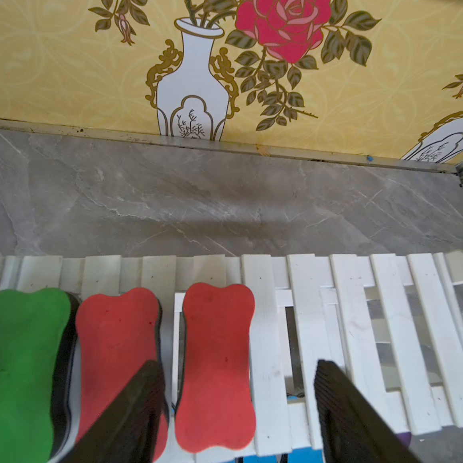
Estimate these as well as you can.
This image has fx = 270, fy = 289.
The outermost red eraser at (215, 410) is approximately 3.2cm in width.
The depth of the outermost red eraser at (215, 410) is 12.3cm.
